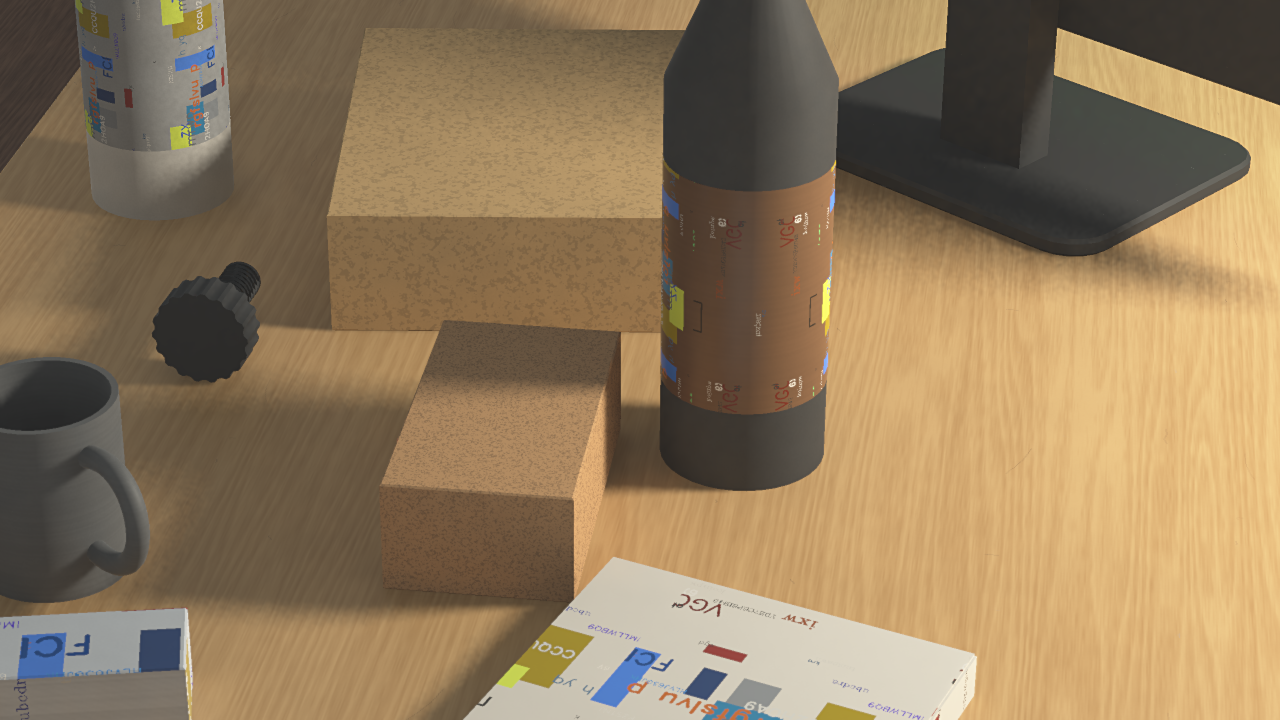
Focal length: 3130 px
Query: How far back from the lens is the bolt at (209, 324)?
a) 1.0 meters
b) 1.5 meters
Result: b
Query: I'd like the distance from the camera to pixel (1086, 230).
a) 13.3 meters
b) 6.6 meters
c) 1.6 meters
d) 3.3 meters
Result: c
Query: Say which is more distant from the camera: the box at (501, 180) or the mug at (65, 483).
a) the box
b) the mug
Result: a
Query: Checking: how far is pixel (550, 671) from my camera right now?
a) 1.3 meters
b) 2.0 meters
Result: a
Query: Depth reading at pixel (763, 399)?
a) 4.0 meters
b) 2.4 meters
c) 1.4 meters
d) 0.8 meters
Result: c
Query: Quick check: how far is pixel (1086, 230) from the bolt at (209, 324)?
a) 0.5 meters
b) 0.2 meters
c) 0.7 meters
d) 0.3 meters
Result: a
